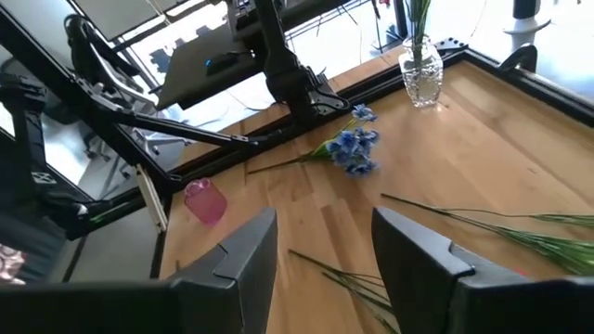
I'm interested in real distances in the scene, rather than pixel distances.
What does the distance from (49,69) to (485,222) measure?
70.4cm

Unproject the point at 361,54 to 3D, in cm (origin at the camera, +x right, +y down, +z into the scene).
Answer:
(51.0, -99.2, 264.0)

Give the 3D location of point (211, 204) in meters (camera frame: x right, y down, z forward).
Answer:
(-0.175, 0.071, 0.571)

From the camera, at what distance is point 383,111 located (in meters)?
0.63

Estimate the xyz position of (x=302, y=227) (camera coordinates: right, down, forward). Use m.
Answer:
(-0.002, 0.100, 0.498)

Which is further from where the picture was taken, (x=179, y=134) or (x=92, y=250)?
(x=92, y=250)

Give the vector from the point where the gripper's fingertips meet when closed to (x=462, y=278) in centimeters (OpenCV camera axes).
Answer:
(2.1, 0.4, -4.9)

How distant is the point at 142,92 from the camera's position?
8.374ft

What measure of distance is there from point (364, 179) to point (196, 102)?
2.285ft

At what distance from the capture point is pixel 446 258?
0.222 feet

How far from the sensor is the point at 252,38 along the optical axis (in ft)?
3.00

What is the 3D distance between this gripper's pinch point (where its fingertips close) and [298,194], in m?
0.45

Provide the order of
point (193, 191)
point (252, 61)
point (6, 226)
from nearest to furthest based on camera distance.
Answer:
1. point (193, 191)
2. point (252, 61)
3. point (6, 226)

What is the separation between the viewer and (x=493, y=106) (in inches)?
20.80

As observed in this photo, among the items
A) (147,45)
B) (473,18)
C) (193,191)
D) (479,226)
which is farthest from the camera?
(147,45)

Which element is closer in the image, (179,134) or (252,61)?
(179,134)

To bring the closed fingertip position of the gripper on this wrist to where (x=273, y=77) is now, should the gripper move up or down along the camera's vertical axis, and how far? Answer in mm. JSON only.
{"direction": "up", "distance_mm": 195}

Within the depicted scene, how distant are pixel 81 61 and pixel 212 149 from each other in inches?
79.86

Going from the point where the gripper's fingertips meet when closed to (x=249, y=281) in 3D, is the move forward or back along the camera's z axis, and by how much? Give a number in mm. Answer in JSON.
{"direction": "back", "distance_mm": 45}

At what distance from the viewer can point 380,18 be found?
2.85 m

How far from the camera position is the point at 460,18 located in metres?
2.49

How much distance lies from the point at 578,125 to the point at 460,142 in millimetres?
156

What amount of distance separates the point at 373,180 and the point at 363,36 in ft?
8.99

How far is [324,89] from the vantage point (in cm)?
72.4

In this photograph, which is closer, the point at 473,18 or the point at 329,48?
the point at 473,18

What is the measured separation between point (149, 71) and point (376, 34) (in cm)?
229.1

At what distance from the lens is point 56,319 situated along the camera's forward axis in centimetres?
3.6
